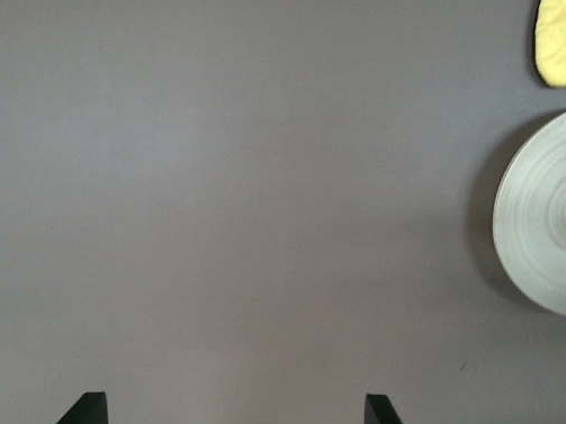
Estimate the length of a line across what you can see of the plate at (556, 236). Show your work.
True size ~ 26.9 cm
Endpoints: (556, 118), (556, 312)
Size in pixels = 312 - 118 = 194 px
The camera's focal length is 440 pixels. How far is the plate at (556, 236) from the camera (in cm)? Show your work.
Distance = focal length * true size / size in pixels = 440 * 26.9 / 194 = 61.0 cm
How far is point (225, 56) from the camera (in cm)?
60.7
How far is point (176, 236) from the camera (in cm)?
65.5
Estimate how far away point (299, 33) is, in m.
0.598
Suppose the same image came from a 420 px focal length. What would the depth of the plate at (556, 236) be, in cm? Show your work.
Distance = focal length * true size / size in pixels = 420 * 26.9 / 194 = 58.2 cm
